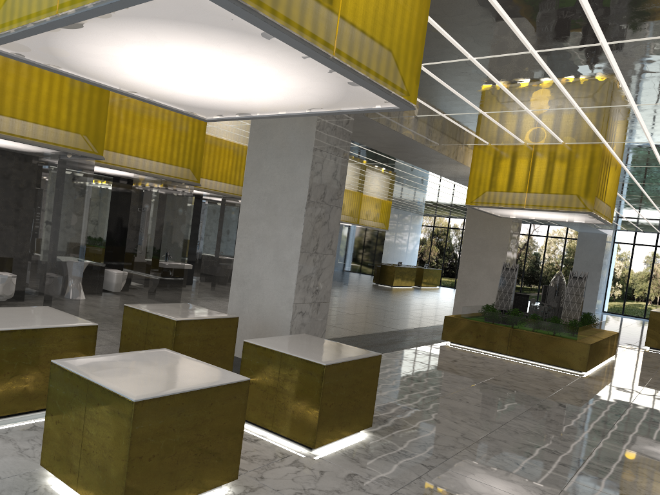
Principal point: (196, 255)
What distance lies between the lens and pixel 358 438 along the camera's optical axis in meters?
7.53

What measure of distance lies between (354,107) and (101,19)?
122 inches

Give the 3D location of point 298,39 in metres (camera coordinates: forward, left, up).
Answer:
(4.24, -0.80, 1.67)

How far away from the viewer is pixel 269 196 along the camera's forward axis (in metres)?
11.1

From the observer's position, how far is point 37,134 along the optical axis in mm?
11359

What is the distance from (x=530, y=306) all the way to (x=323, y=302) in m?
9.62

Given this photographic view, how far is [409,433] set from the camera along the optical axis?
8011 mm

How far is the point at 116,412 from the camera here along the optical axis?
463 centimetres

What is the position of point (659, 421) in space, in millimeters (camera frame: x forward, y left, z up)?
(10427, -8771, -3146)

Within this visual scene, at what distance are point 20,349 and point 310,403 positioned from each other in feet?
11.8

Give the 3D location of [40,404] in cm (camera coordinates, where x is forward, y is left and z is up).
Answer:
(689, 196, -186)

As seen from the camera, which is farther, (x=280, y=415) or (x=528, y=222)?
(x=528, y=222)

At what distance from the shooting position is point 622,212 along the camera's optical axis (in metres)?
27.8

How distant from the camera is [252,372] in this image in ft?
24.3

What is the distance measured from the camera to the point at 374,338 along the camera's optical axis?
15942 mm

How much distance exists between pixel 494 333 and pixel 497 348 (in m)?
0.42

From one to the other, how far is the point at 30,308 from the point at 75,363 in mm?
2843

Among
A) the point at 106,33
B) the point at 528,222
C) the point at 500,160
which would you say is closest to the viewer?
the point at 106,33

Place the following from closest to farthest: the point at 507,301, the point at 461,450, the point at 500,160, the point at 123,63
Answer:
the point at 123,63 → the point at 461,450 → the point at 500,160 → the point at 507,301

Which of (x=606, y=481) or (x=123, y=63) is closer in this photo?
(x=123, y=63)

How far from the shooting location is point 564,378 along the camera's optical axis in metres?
13.5

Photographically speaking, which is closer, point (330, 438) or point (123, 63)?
point (123, 63)

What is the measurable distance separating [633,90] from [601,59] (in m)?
1.89
